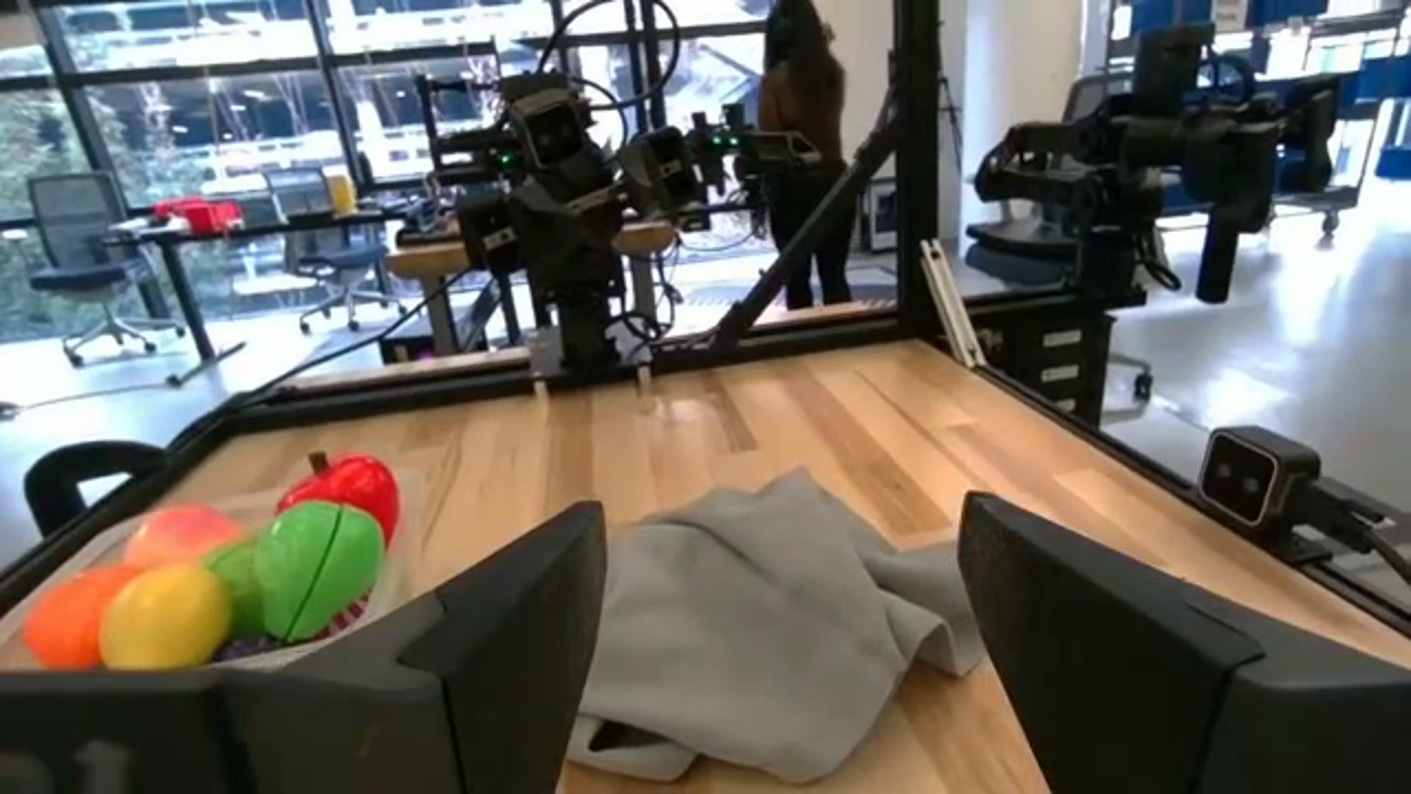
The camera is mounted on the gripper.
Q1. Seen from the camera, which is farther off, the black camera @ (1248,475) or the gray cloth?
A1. black camera

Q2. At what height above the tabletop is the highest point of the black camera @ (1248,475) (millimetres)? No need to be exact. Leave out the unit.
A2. 56

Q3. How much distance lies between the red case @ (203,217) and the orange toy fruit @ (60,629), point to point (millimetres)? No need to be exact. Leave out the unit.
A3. 4362

